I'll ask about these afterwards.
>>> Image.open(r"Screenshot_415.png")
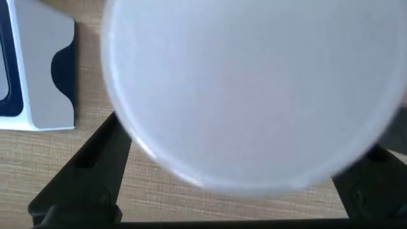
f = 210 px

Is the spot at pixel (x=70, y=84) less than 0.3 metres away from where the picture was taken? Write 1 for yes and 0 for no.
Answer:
1
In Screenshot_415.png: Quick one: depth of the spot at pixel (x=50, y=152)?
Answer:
0.21 metres
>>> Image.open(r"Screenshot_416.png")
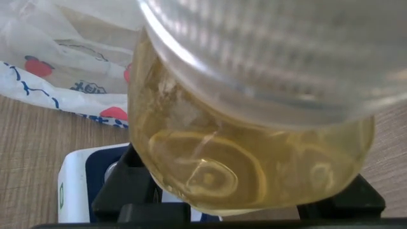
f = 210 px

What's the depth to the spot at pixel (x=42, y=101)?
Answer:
0.21 metres
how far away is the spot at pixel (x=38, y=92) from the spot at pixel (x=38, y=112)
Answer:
0.02 metres
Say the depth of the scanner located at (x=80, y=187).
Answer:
0.14 metres
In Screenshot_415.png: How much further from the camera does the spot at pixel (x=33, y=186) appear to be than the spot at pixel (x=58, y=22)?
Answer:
0.03 metres
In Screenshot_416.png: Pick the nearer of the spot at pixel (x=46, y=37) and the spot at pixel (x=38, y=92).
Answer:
The spot at pixel (x=38, y=92)
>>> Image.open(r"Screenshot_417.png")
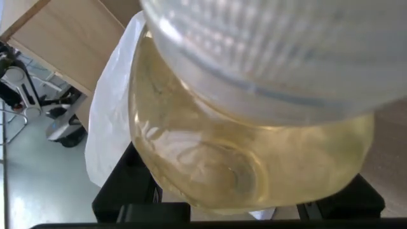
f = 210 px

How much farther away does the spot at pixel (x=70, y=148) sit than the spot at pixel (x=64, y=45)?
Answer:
1.21 metres
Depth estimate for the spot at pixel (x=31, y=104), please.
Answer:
1.61 metres
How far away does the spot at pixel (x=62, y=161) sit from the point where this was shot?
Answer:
1.80 metres
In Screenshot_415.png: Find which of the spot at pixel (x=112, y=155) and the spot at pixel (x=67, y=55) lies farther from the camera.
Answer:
The spot at pixel (x=67, y=55)
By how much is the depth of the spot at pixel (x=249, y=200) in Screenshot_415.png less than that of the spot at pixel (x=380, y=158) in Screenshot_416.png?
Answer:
0.04 metres
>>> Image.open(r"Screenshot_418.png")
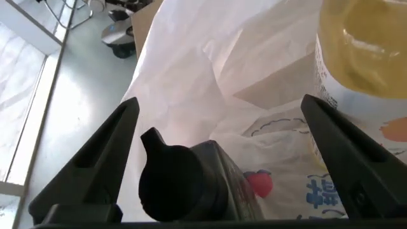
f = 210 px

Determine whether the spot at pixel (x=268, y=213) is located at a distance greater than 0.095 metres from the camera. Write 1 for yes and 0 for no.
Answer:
1
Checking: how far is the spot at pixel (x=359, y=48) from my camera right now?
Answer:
0.08 metres
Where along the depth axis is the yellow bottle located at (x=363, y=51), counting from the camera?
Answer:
0.08 metres
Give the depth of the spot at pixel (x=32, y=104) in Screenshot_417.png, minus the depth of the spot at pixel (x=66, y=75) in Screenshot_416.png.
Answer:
1.38 metres
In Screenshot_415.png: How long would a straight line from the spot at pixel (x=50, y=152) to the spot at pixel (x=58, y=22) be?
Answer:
0.13 metres
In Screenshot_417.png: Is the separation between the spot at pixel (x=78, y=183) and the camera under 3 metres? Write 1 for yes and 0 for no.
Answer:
1
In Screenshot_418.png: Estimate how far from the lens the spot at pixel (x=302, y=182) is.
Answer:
0.17 metres
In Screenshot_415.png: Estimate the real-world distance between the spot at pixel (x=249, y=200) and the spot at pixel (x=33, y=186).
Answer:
0.23 metres
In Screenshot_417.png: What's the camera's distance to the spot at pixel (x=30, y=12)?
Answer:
0.56 metres
